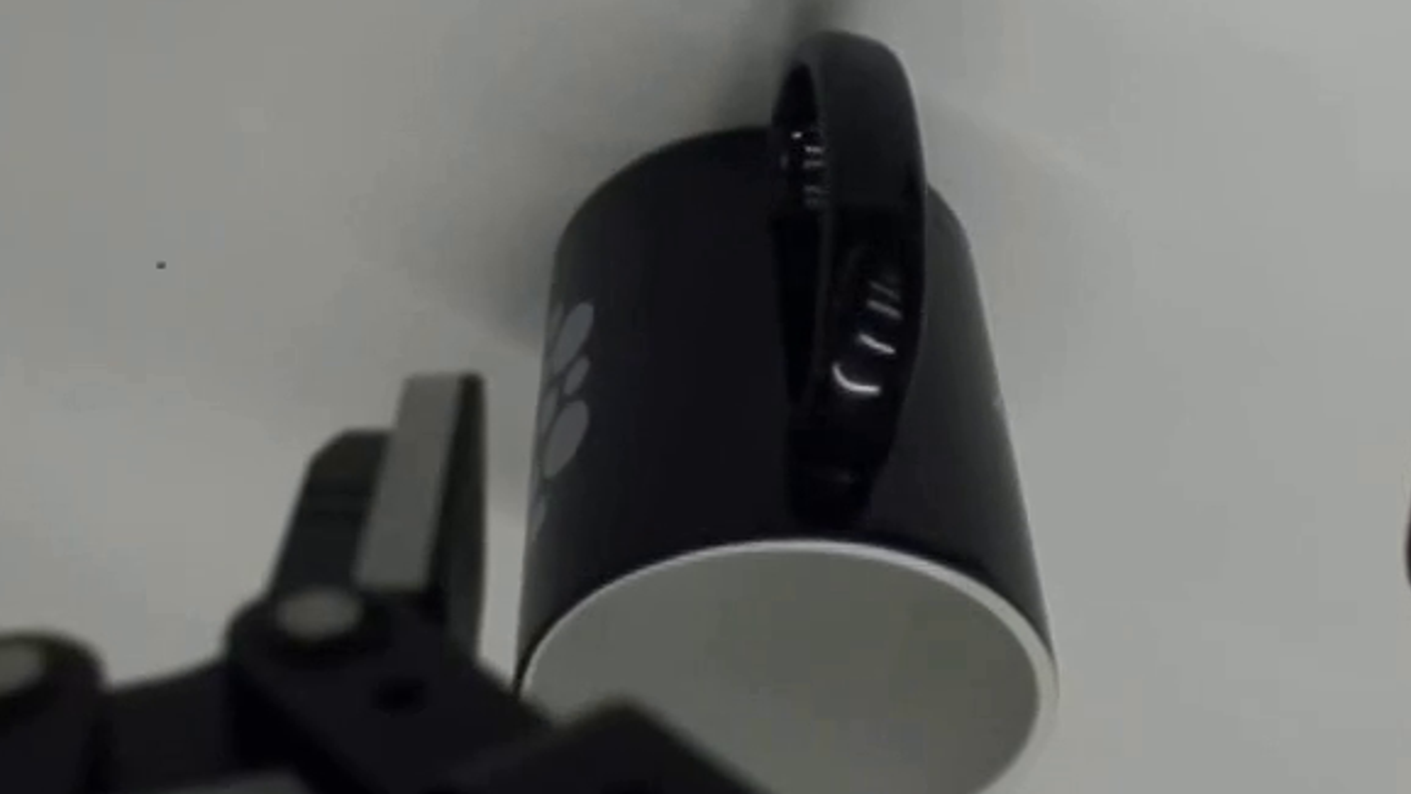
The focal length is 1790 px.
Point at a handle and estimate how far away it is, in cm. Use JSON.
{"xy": [848, 221], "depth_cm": 24.7}
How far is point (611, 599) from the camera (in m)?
0.265
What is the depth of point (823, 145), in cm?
25.9
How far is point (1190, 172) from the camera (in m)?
0.339
